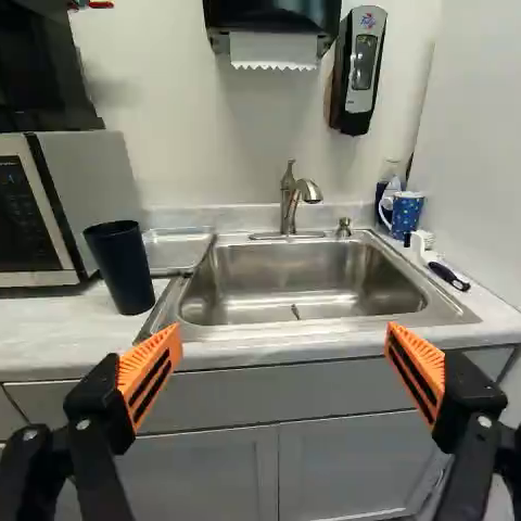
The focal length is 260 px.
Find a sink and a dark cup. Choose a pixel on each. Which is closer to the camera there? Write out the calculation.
Sink: pixel (299, 284), depth ≈ 90.3 cm
Dark cup: pixel (122, 270), depth ≈ 47.4 cm
Compare the depths: 47.4 < 90.3
Closer to the camera: dark cup
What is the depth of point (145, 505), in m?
0.60
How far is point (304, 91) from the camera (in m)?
0.80
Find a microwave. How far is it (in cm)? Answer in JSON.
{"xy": [25, 207], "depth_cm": 47.7}
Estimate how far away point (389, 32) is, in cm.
72.5
